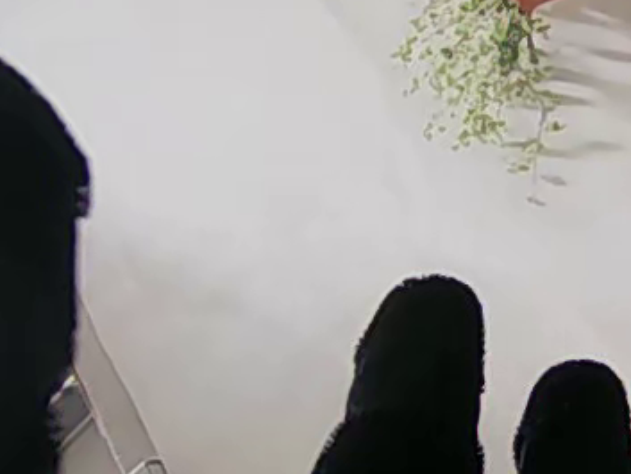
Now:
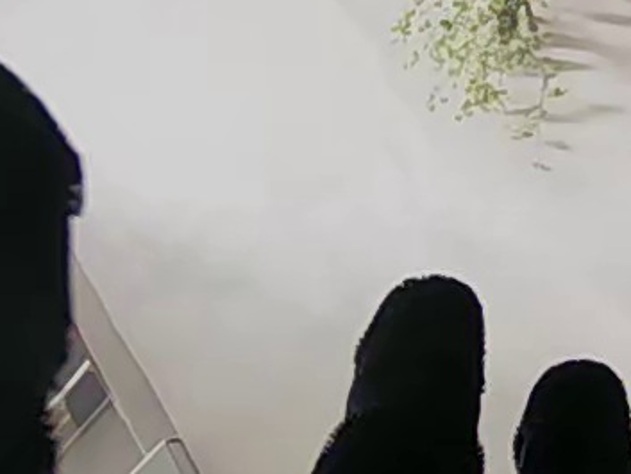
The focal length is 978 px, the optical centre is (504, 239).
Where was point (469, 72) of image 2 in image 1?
[467, 102]
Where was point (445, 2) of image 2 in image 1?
[447, 30]
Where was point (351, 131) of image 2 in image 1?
[348, 155]
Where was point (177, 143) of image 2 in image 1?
[174, 159]
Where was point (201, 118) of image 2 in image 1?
[199, 135]
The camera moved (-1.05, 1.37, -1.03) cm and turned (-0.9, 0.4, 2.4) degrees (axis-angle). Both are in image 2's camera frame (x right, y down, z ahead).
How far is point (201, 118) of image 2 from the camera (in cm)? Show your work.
Match in image 1: (199, 135)
Lens distortion: small
Corrected for the turn = (199, 135) rotated by (0.9, -0.4, -2.4) degrees = (187, 132)
Shift in x = 187 - 201 = -14 px
Pixels from centre = 187 - 504 = -317 px
Depth = (focal length * move right - pixels from centre * move ahead) / shift = (978 * (-1.05) - (-317) * (-1.03)) / (-14) = (-1026.9 - 326.51) / (-14) = -1353.41 / (-14) = 96.7 cm
